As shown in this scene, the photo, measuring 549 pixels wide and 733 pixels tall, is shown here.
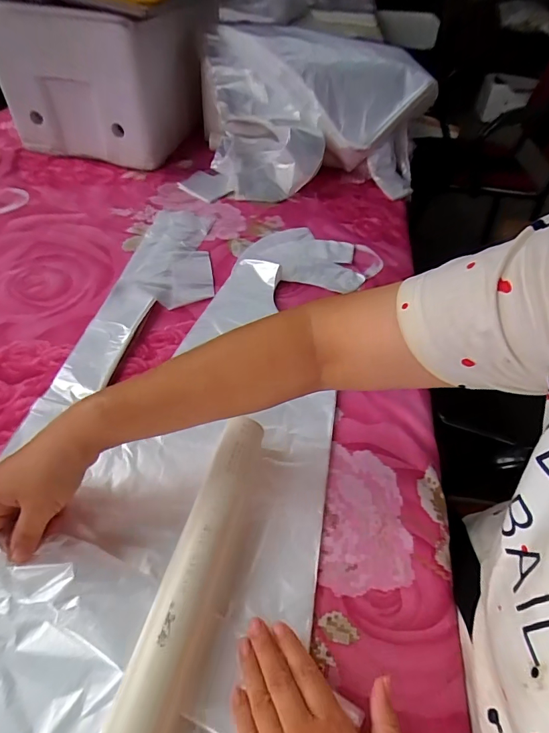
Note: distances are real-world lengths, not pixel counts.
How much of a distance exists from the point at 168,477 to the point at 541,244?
0.35 meters

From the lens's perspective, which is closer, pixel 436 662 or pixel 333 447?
pixel 436 662

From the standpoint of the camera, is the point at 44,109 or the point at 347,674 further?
the point at 44,109

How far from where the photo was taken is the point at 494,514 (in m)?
0.42

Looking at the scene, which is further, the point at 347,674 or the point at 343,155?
the point at 343,155

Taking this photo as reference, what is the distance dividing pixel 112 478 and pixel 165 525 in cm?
7.1

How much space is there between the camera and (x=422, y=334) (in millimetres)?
268

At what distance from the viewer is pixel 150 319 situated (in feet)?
1.76

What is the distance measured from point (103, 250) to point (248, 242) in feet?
0.73

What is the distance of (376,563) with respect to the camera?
362 mm

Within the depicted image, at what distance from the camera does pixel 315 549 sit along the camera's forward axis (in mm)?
368

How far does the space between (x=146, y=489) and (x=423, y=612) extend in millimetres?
260

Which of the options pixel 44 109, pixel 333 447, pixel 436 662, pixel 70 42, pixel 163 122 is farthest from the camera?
pixel 163 122

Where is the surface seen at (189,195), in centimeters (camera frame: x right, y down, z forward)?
(-15.3, -30.7, 75.2)

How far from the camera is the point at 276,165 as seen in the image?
0.76 m

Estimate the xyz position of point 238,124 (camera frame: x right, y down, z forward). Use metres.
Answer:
(-0.071, -0.473, 0.820)

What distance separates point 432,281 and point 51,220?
61.8cm

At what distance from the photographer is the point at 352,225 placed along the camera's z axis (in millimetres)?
736

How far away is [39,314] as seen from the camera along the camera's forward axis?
1.744 feet

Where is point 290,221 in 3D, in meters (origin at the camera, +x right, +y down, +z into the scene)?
(0.027, -0.248, 0.716)

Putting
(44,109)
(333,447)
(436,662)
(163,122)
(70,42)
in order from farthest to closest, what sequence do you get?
1. (163,122)
2. (44,109)
3. (70,42)
4. (333,447)
5. (436,662)

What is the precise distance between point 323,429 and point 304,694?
0.23 m

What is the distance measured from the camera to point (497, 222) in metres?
1.53
